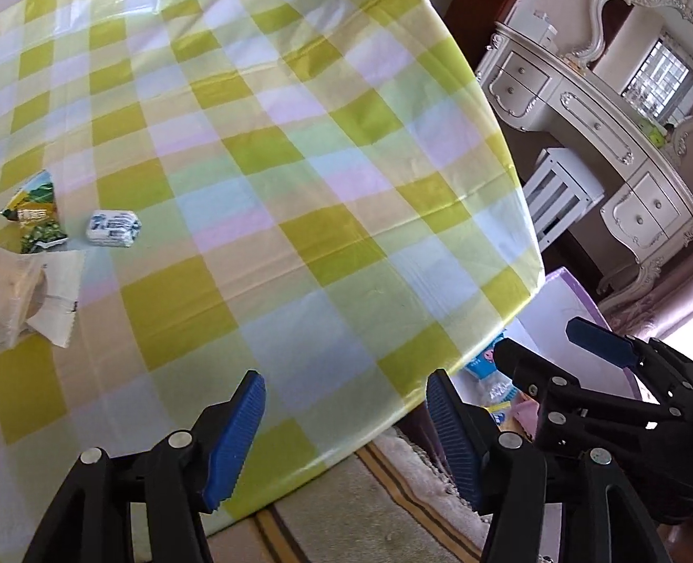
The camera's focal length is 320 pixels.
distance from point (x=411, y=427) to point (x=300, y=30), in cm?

They're about 43.7 cm apart.

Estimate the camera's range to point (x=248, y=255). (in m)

Point (x=248, y=255) sits about 0.196 m away.

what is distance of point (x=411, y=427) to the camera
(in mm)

Looks like 200 mm.

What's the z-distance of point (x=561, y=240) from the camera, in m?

Approximately 1.514 m.

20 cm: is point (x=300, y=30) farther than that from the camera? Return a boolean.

True

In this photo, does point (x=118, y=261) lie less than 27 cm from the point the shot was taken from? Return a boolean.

True

